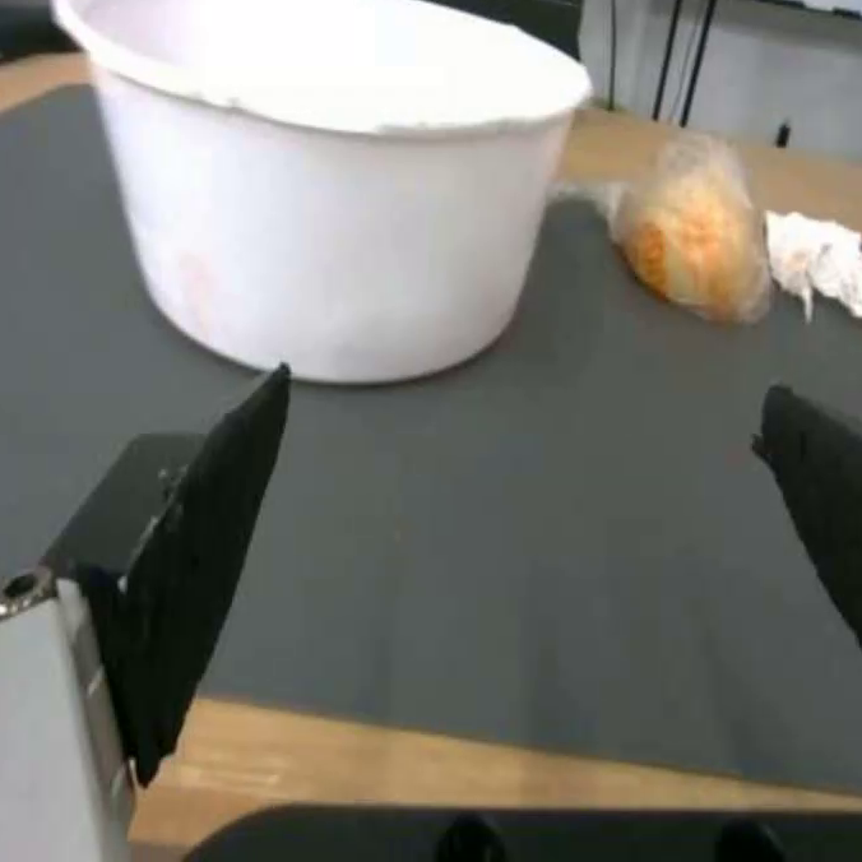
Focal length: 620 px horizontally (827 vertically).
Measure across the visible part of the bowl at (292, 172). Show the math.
Physical size: about 17.4 cm
Edges: (119, 187), (561, 151)
Apparent size = sqrt((561 - 119)^2 + (187 - 151)^2) = 443 px
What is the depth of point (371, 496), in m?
0.211
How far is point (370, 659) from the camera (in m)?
0.167
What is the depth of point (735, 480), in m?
0.250
